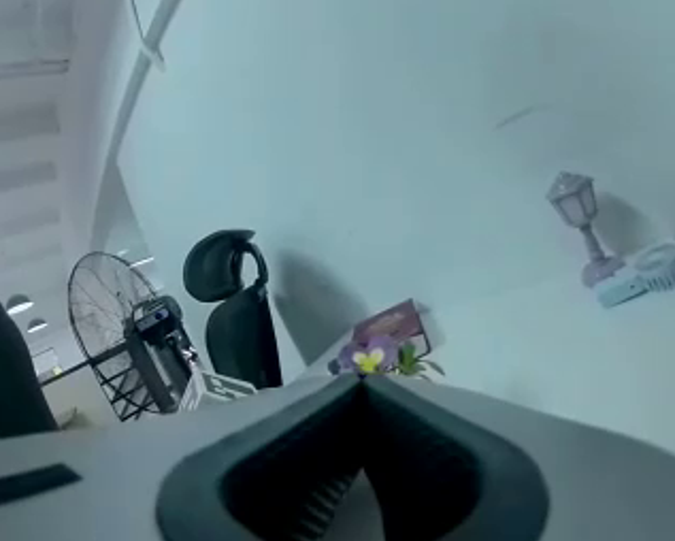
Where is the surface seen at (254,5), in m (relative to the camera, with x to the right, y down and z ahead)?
(-0.252, -0.719, 0.699)

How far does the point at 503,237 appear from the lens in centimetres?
56.5

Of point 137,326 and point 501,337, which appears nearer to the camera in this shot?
point 501,337

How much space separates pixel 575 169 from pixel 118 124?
2.00 metres

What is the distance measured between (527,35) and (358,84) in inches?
14.08

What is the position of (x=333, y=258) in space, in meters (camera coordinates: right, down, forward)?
(-0.012, -0.031, 0.872)

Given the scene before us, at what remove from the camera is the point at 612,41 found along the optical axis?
309mm

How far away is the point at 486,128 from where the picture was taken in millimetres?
501

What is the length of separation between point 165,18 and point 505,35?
4.149ft

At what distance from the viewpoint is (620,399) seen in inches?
9.40

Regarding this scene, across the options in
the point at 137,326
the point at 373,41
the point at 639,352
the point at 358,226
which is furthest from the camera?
the point at 137,326

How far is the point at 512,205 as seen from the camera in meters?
0.53

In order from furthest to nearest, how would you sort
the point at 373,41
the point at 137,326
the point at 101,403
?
the point at 101,403
the point at 137,326
the point at 373,41

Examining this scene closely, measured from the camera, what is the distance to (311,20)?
61.7cm

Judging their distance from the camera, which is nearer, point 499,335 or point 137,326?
point 499,335

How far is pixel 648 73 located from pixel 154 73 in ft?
5.39

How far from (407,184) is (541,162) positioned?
0.27 meters

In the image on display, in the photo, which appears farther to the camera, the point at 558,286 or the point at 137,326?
the point at 137,326

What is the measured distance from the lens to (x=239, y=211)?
1.07 meters

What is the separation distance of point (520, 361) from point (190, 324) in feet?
5.80

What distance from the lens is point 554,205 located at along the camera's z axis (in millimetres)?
425

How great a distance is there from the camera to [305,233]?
0.90 meters

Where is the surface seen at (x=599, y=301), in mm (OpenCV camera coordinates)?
(358, 58, 371)
